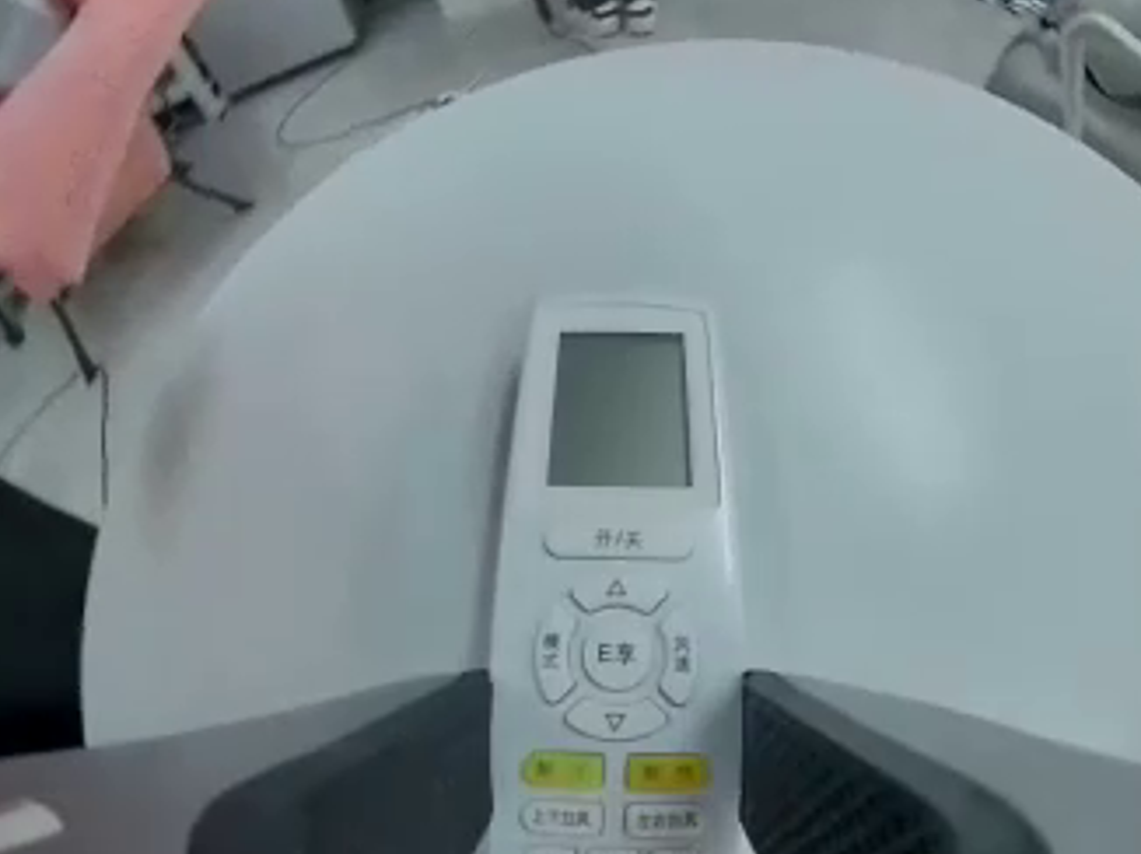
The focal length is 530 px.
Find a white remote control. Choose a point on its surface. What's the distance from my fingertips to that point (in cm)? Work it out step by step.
Where the fingertips would meet: at (608, 672), depth ≈ 10.7 cm
White remote control: at (617, 663), depth ≈ 10.6 cm
Forward = object depth - fingertip depth = 10.6 - 10.7 = -0.1 cm
Right of the fingertips ≈ 0.2 cm
Down from the fingertips ≈ -0.2 cm
Total distance = √(forward² + right² + down²) = √((-0.1)² + 0.2² + (-0.2)²) = 0.3 cm
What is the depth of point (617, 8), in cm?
145.5
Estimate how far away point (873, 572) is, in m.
0.145
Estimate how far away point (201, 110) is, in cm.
155.9
